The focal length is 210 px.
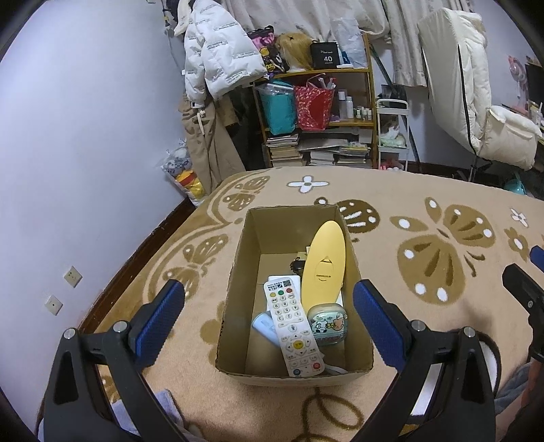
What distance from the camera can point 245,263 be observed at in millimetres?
289

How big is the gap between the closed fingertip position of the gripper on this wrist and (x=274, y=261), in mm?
250

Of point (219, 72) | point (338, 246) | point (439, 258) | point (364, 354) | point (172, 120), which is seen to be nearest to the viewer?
point (364, 354)

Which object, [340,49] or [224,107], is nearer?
[340,49]

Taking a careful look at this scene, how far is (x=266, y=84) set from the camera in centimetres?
99.0

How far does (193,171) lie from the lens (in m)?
1.225

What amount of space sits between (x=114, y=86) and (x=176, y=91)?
49.2 centimetres

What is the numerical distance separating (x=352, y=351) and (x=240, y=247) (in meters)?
0.196

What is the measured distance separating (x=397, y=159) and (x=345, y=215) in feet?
3.604

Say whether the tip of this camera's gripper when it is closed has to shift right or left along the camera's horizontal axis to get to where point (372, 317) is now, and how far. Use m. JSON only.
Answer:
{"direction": "right", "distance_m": 0.049}

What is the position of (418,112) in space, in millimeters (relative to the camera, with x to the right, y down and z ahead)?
(1010, -741, 1012)

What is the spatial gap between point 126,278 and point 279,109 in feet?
4.271

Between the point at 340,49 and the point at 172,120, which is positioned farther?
the point at 172,120

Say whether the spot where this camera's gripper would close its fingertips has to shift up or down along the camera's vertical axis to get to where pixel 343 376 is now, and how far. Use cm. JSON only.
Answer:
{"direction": "down", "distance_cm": 10.3}

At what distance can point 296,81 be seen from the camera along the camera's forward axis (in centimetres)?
97.8

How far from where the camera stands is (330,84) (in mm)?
884

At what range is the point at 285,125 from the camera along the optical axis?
1.114 m

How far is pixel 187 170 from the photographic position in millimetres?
1224

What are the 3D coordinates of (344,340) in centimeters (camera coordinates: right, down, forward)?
(10.3, 16.2, 24.0)

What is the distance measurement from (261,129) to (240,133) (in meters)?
0.168

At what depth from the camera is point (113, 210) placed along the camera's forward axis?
92.6 cm

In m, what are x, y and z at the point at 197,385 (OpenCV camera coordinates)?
(-0.101, 0.231, 0.217)

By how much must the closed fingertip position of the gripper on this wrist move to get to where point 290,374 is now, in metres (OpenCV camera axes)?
(0.024, 0.137, 0.059)

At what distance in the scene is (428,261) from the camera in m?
0.304

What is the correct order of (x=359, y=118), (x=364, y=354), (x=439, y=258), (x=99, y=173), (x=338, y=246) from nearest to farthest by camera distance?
1. (x=364, y=354)
2. (x=338, y=246)
3. (x=439, y=258)
4. (x=99, y=173)
5. (x=359, y=118)

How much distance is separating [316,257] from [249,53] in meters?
0.955

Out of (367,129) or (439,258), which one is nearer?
(439,258)
